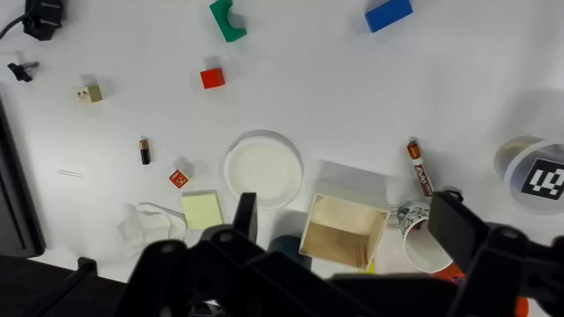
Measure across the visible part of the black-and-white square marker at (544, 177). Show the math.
Physical size ≈ 5.5 cm
Edge pixels: (540, 197), (549, 161)
Apparent size = √((549 − 540)² + (197 − 161)²) = 37 px
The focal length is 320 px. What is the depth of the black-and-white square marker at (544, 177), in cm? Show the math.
Distance = focal length × physical size / apparent size = 320 × 5.5 / 37 = 47.6 cm
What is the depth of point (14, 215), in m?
0.73
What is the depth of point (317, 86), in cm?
55.6
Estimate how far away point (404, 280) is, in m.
0.10
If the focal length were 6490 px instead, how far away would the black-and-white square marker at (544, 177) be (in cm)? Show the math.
Distance = focal length × physical size / apparent size = 6490 × 5.5 / 37 = 964.7 cm
